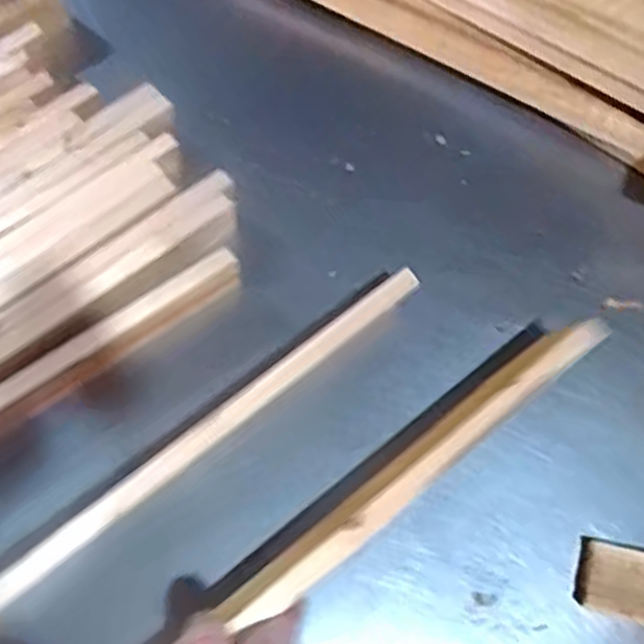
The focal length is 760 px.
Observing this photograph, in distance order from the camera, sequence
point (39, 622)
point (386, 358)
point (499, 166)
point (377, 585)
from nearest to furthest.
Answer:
point (39, 622) < point (377, 585) < point (386, 358) < point (499, 166)

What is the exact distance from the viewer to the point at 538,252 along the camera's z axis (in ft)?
2.39

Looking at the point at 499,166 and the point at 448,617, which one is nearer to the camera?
the point at 448,617

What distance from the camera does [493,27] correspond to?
2.479 ft

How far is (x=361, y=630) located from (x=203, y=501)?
0.15 m

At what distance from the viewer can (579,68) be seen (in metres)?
0.75

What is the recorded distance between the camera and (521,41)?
754mm

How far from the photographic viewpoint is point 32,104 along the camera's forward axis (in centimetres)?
64.7

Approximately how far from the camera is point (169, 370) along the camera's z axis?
0.63 m

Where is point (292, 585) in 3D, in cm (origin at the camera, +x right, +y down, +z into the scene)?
(-2.1, 17.5, 50.3)

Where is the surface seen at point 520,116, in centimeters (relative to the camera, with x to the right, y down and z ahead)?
(19.1, -20.1, 77.1)

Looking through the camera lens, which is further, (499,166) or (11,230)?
(499,166)

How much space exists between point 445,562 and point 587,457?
150 millimetres

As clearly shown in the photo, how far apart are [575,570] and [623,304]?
233 mm

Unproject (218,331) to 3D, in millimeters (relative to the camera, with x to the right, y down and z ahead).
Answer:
(-91, 9, 649)

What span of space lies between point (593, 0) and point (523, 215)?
210 mm

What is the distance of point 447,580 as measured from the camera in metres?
0.60

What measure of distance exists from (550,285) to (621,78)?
8.12 inches

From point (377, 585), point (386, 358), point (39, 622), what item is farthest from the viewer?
point (386, 358)

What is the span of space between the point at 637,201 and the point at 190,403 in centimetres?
46.5

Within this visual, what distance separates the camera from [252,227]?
68.1cm

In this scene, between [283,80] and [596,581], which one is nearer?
[596,581]

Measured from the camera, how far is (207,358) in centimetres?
64.0
